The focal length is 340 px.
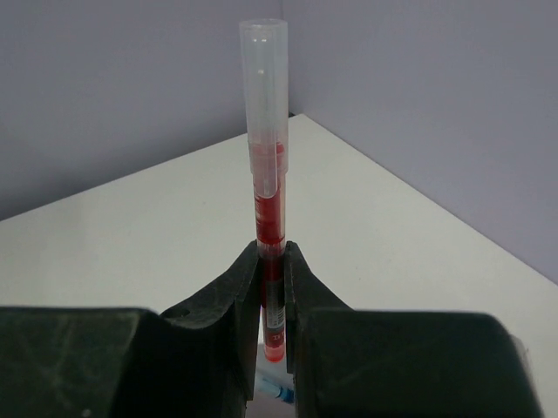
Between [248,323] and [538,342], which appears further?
[538,342]

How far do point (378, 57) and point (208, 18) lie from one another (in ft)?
0.998

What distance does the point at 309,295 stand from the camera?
0.087m

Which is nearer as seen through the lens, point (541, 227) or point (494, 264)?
point (541, 227)

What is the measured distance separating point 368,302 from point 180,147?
48.0 cm

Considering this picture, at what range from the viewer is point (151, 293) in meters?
0.414

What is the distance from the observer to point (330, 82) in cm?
60.0

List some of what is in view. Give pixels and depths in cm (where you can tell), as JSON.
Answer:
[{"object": "blue pen", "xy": [276, 393]}, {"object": "thin red pen", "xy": [272, 175], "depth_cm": 10.3}]

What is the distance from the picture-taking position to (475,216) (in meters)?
0.446

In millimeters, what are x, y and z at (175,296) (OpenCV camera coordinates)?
(-133, 108, 408)

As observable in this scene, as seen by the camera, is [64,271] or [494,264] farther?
[64,271]

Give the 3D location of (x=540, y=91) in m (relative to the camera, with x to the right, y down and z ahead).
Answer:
(0.241, -0.110, 0.321)

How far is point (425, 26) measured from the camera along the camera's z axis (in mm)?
396

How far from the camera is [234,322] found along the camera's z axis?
0.070m

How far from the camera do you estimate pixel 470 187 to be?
435 millimetres

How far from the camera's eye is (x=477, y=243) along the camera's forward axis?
1.435ft

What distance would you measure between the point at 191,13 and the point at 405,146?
41.2 centimetres

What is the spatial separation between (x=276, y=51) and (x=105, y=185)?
1.946ft
